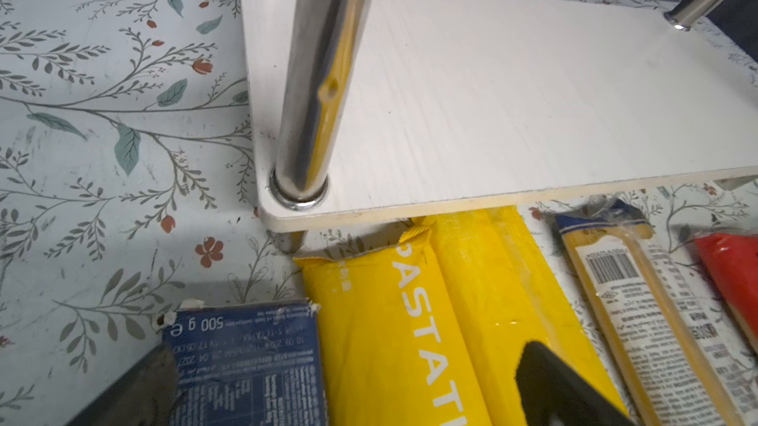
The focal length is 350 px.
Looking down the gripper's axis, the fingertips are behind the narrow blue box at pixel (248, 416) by 0.02m.
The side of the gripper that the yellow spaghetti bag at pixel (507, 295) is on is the right.
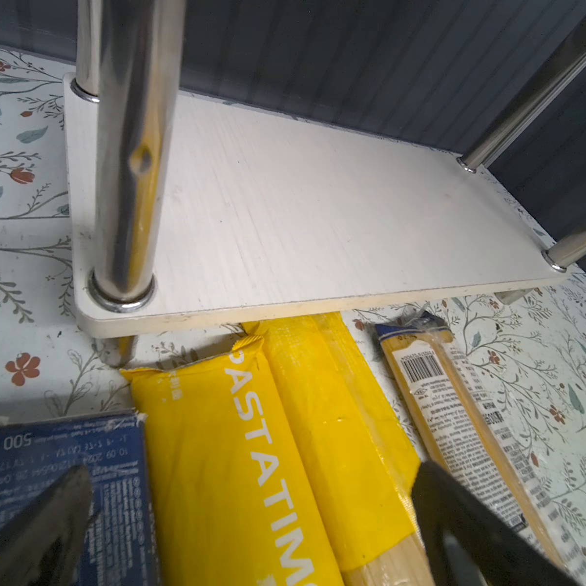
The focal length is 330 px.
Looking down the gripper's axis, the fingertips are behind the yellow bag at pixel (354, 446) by 0.07m.
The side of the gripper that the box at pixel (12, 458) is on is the left.
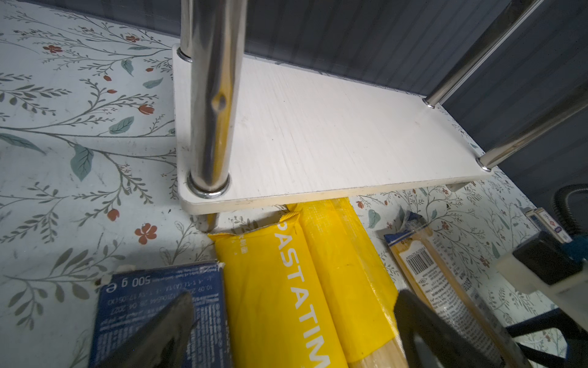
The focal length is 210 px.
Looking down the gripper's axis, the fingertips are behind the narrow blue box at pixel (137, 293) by 0.02m.
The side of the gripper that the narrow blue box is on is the left.
